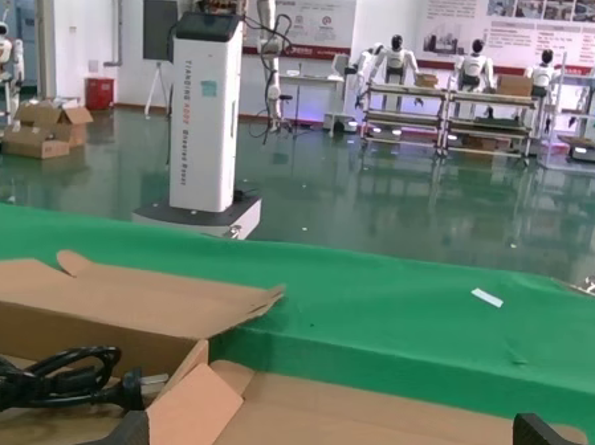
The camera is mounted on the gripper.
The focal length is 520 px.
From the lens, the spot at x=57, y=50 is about 612.7 cm away.
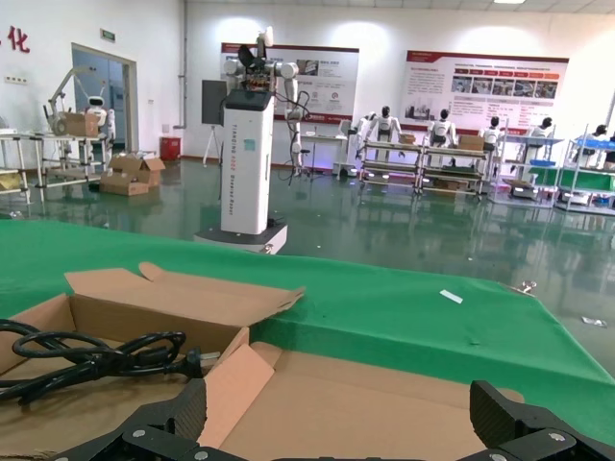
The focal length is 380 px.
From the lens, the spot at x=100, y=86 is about 561.7 cm away.
